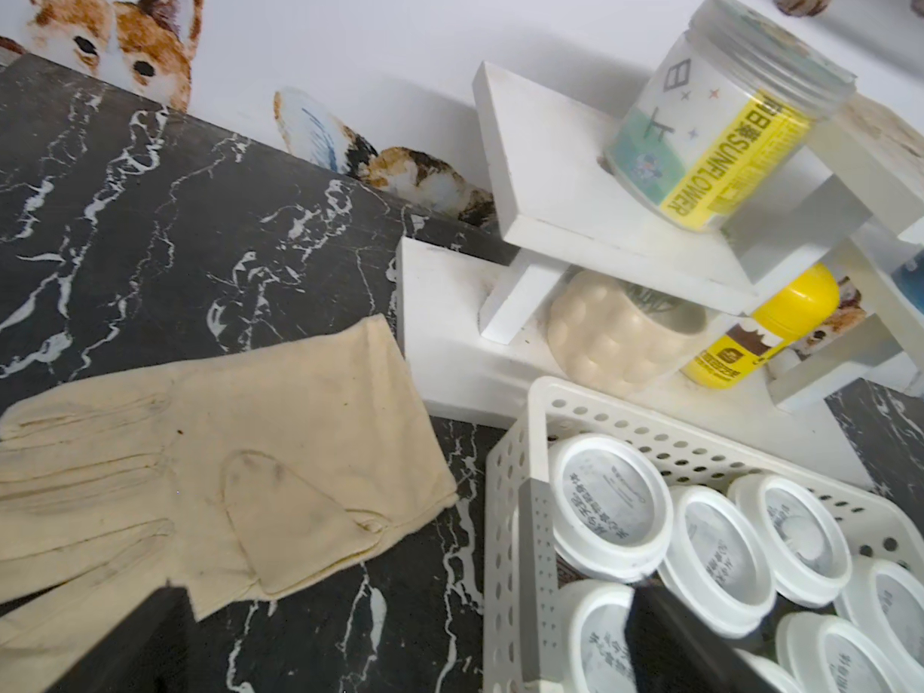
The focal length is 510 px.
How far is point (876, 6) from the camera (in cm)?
38.1
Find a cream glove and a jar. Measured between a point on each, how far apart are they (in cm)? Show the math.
Cream glove: pixel (209, 482), depth: about 25.3 cm
Jar: pixel (717, 120), depth: about 24.7 cm
Gap in the image plane: about 30.2 cm
Depth gap = 25.3 - 24.7 = 0.6 cm
Straight-line distance = sqrt(gap in the image plane^2 + depth gap^2) = sqrt(30.2^2 + 0.6^2) = 30.2 cm
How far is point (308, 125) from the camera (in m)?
0.464
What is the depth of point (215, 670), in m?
0.217
